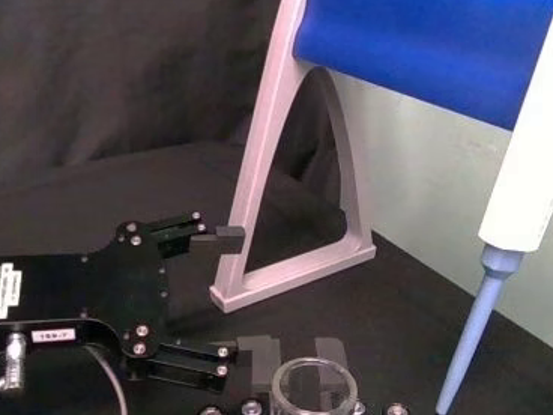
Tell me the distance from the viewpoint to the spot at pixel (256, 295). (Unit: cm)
The spot at pixel (256, 295) sits about 50.6 cm away.
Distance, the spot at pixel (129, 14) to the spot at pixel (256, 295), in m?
It's about 0.396 m.
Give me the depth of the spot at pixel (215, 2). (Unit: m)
Maybe 0.748 m.
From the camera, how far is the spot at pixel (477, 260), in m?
Its depth is about 0.924 m.
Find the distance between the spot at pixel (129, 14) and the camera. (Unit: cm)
Around 69.6 cm.
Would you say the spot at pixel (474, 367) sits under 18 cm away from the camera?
Nope
